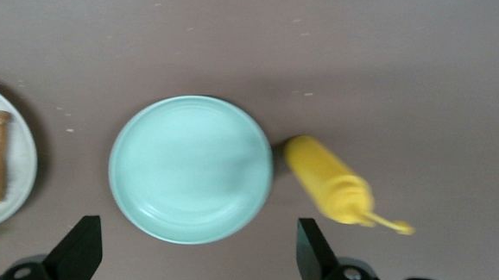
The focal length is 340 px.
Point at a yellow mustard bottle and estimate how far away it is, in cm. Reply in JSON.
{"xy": [331, 189], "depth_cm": 31.4}
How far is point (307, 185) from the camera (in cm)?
36.2
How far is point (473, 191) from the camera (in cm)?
49.5
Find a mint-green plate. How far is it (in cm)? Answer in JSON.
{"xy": [190, 168], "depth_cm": 43.9}
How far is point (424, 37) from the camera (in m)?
0.44
